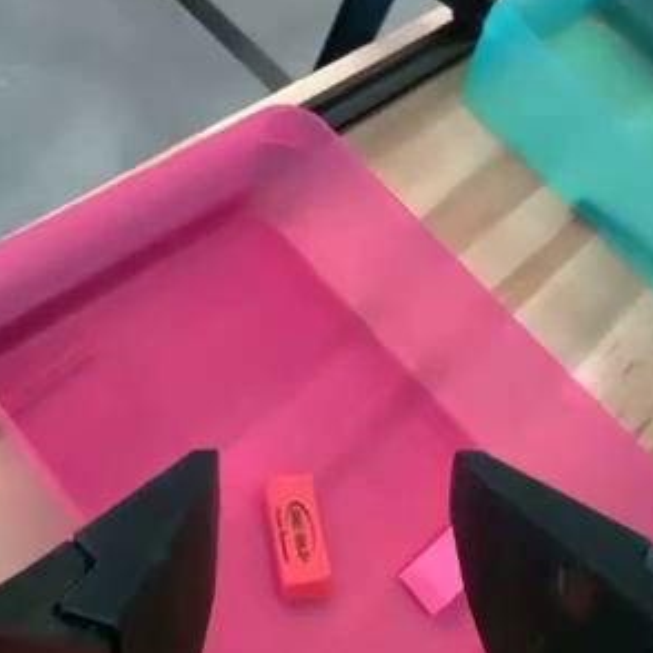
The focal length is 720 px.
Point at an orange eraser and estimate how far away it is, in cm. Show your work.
Pixel: (294, 520)
Edge pixels: (286, 477), (309, 599)
Size in pixels = sqrt((309 - 286)^2 + (599 - 477)^2) = 124 px
Real size ≈ 5.1 cm
Distance from the camera = focal length * real size / size in pixels = 720 * 5.1 / 124 = 29.6 cm
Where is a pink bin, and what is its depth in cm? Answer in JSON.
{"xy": [229, 309], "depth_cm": 34.2}
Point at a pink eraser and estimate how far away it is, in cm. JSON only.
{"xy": [434, 580], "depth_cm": 30.5}
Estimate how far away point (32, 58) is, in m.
1.530
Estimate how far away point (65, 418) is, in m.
0.299
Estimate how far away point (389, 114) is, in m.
0.431
